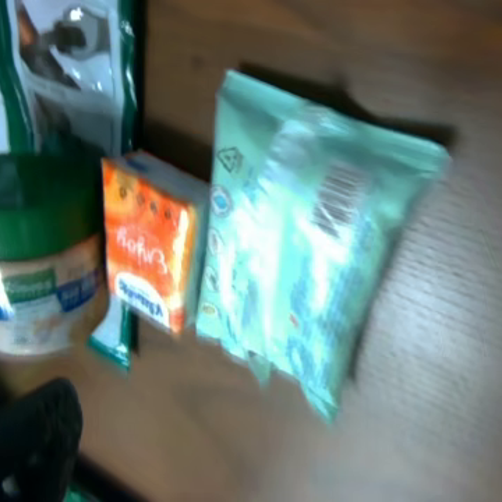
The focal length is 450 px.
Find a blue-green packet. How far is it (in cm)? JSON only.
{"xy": [321, 180], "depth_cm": 15.5}
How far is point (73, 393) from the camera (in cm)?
9.6
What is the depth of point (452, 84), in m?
0.14
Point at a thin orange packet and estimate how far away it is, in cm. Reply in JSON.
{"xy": [154, 195], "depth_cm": 18.7}
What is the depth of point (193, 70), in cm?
18.7
